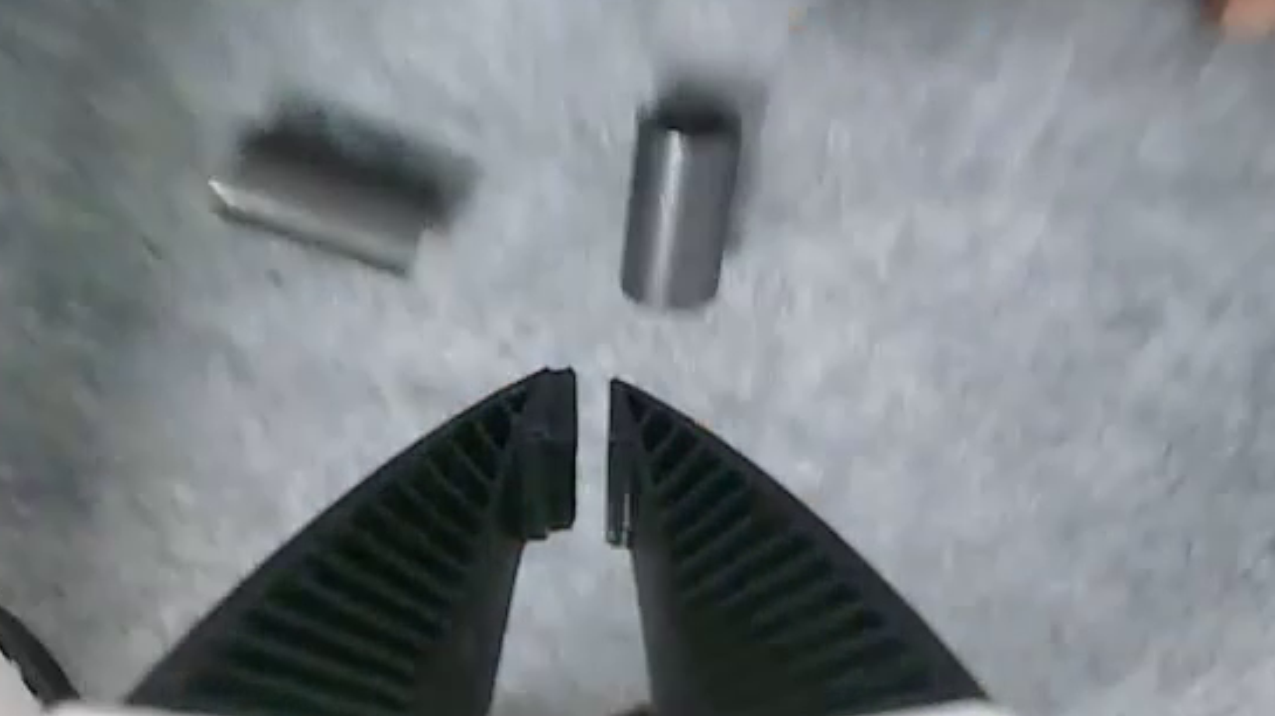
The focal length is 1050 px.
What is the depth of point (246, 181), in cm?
17.1
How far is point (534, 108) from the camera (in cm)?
18.3
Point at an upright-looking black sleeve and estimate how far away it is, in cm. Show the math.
Pixel: (681, 207)
Edge pixels: (669, 310), (698, 80)
Span in pixels = √((698 - 669)² + (310 - 80)²) = 232 px
Real span ≈ 4.0 cm
Distance = focal length × real span / span in pixels = 1050 × 4.0 / 232 = 18.1 cm
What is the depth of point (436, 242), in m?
0.195
